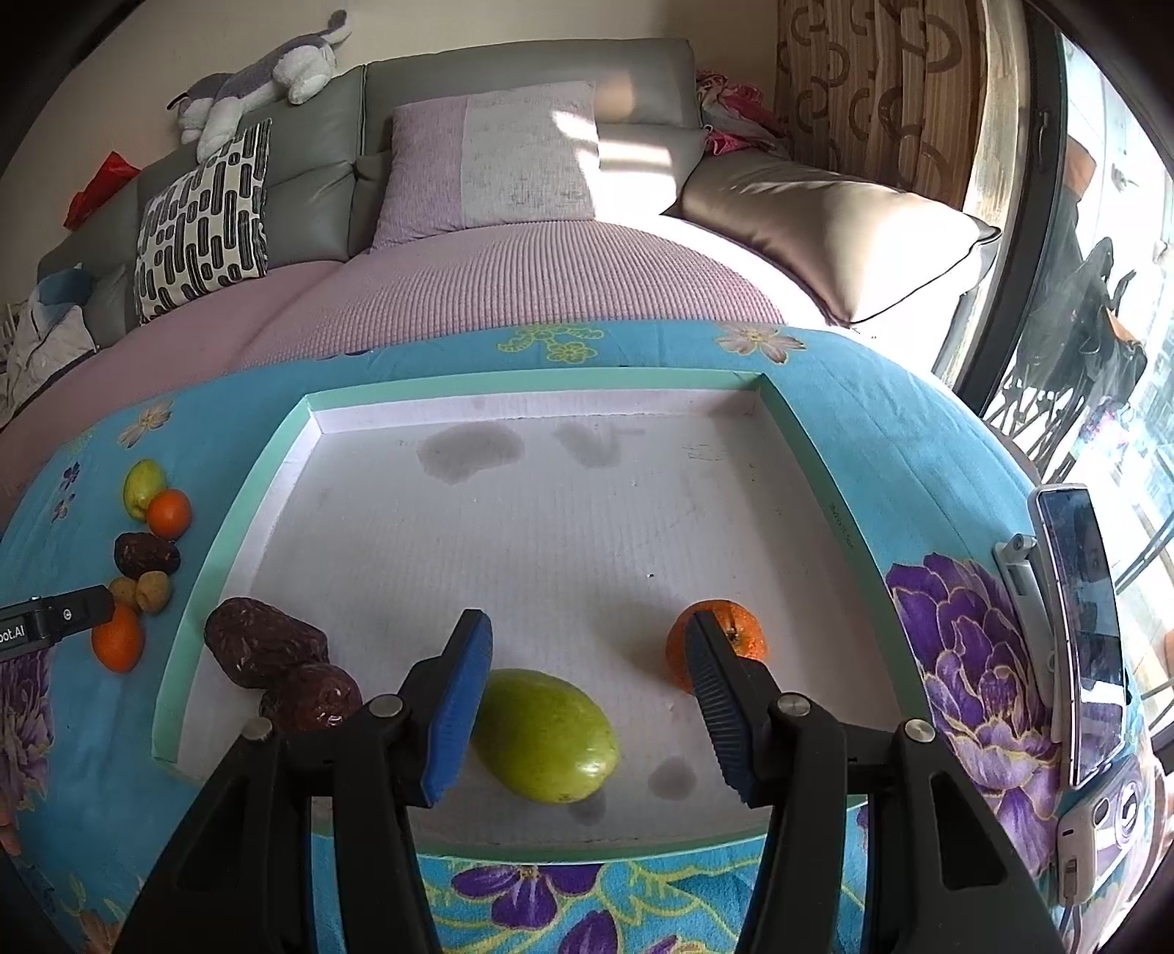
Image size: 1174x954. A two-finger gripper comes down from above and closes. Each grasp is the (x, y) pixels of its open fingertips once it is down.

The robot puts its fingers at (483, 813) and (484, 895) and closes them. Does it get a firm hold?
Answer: Yes

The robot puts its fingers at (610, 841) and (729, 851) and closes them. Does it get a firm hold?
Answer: No

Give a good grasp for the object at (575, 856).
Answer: [[546, 887], [555, 824]]

